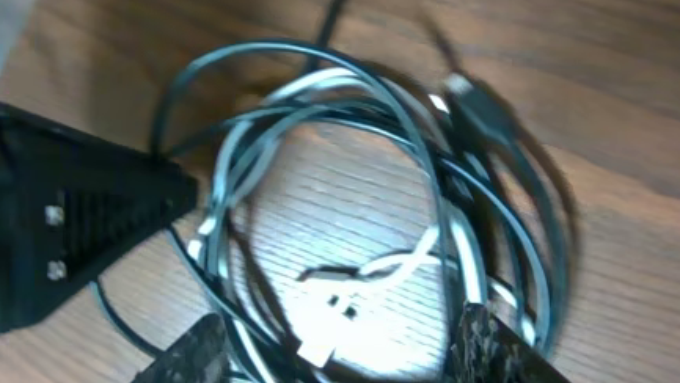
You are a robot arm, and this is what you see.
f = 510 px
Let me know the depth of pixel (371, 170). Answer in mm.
216 mm
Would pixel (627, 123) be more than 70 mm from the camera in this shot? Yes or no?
Yes
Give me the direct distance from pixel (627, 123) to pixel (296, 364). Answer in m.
0.169 m
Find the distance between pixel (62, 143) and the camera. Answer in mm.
170 mm
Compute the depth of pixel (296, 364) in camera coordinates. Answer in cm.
23.5 cm
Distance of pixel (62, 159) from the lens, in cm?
16.4 cm
